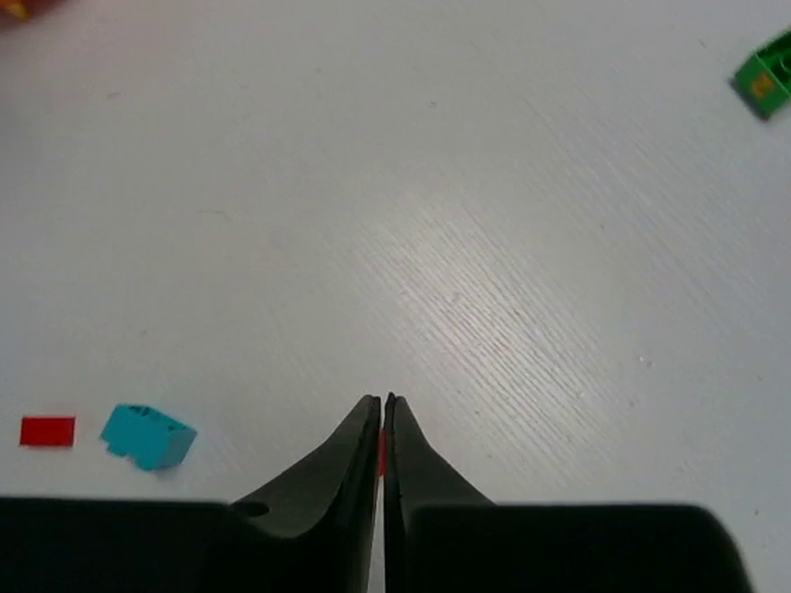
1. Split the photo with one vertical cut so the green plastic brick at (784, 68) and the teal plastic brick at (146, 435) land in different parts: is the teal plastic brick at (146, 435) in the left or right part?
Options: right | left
left
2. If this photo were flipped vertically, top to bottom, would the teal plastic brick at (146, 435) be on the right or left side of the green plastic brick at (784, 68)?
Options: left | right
left
